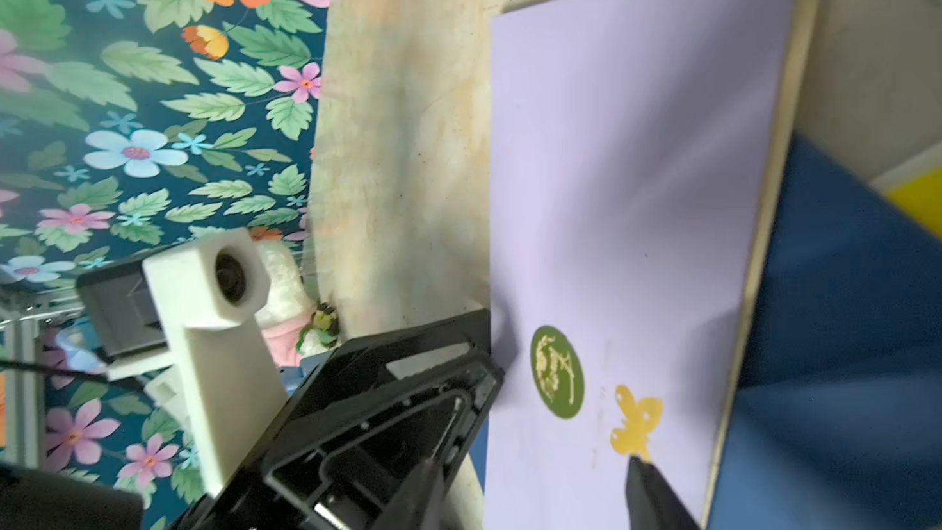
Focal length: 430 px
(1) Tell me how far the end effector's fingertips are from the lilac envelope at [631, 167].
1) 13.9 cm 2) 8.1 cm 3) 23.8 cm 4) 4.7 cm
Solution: 2
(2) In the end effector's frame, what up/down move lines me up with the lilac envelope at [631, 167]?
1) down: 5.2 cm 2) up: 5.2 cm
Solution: 2
